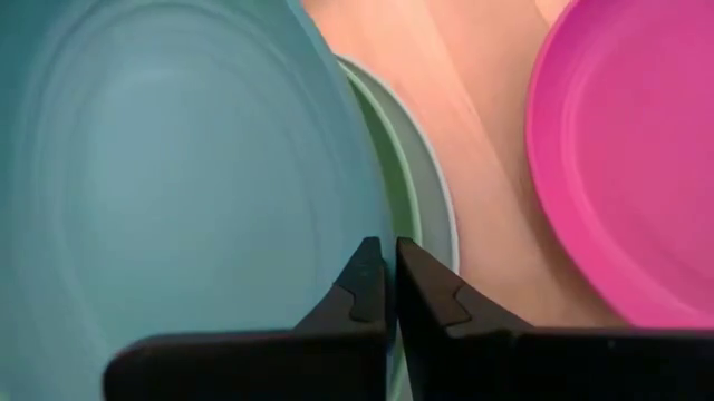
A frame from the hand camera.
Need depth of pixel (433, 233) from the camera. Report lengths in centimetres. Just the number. 16.8
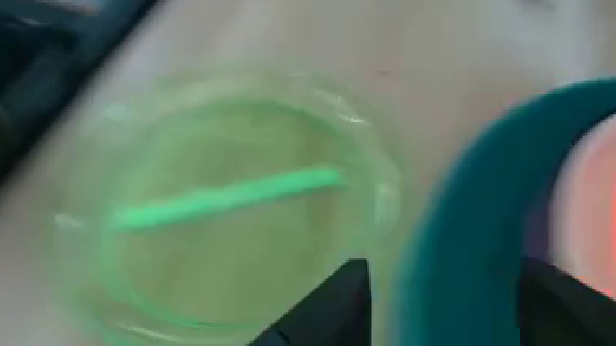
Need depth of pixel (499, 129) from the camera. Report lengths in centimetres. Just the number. 19.7
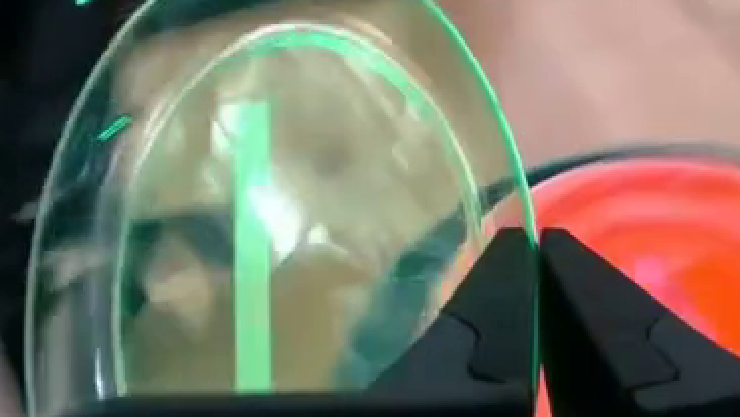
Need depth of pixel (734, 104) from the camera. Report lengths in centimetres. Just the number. 34.6
